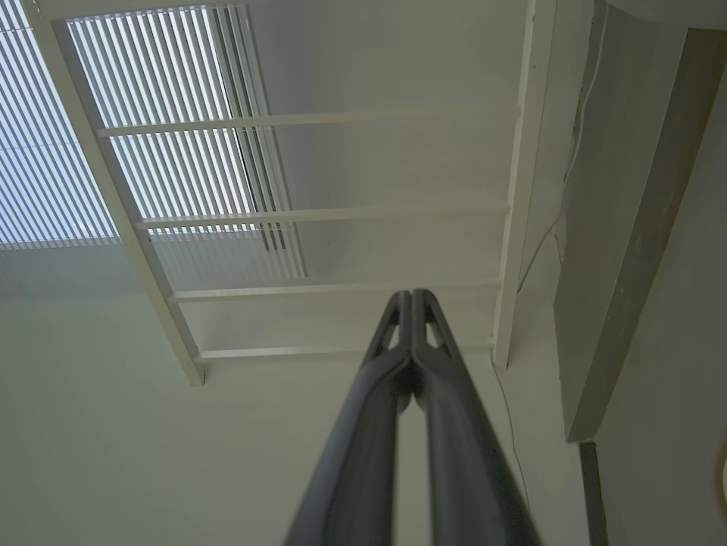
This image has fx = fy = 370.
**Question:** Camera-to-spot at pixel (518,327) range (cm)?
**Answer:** ~100.5 cm.

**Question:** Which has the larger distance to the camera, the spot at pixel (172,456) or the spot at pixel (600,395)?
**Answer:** The spot at pixel (172,456).

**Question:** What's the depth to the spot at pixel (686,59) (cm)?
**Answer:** ~47.5 cm.

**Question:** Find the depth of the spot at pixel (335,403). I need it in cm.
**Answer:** ~101.6 cm.

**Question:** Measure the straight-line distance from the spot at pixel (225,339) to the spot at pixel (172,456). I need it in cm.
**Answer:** ~33.0 cm.

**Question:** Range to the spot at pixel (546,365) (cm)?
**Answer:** ~98.3 cm.

